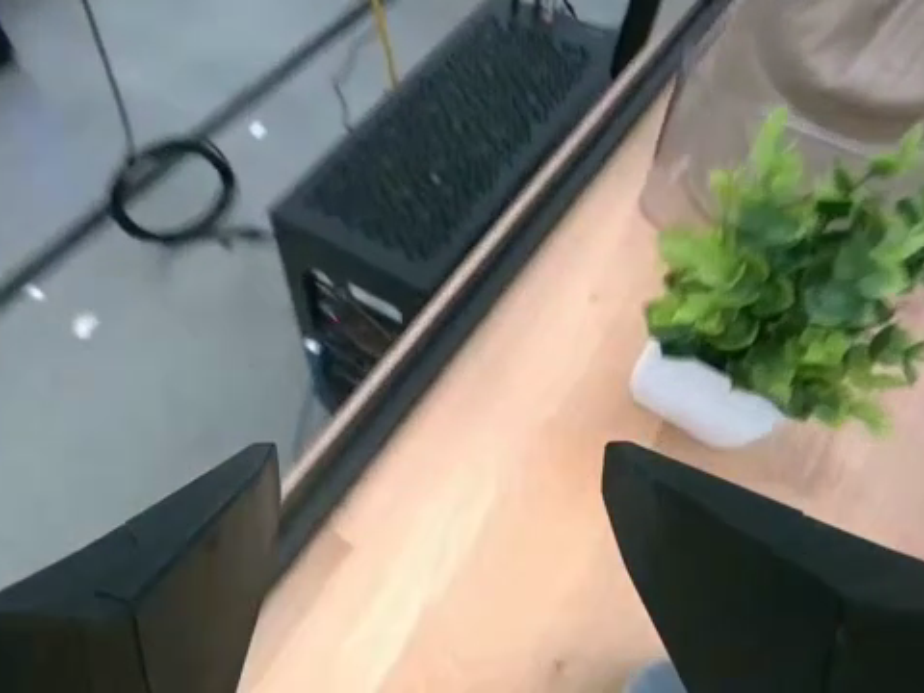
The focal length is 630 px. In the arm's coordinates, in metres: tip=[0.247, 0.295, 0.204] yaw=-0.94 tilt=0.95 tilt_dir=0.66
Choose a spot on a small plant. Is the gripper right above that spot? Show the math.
Small plant: pixel (792, 276)
Spot straight below the gripper: (424, 652)
Error right in the image ≈ 0.133 m
Error up in the image ≈ 0.099 m
Image right, in the arm's axes = (cos(yaw), sin(yaw)) = (cos(-0.94), sin(-0.94)) = (0.590, -0.808)
Image up, in the arm's axes = (-sin(yaw), cos(yaw)) = (0.808, 0.590)
Move = error right × image right + error up × image up = 0.133 × (0.590, -0.808) + 0.099 × (0.808, 0.590) = (0.158, -0.049) m
Goal = tip + move = (0.247, 0.295) + (0.158, -0.049) = (0.405, 0.246) m
Length of the move = √(0.158² + (-0.049)²) = 0.165 m
Lined up (within 0.02 m)? 0.165 ≥ 0.02, so no
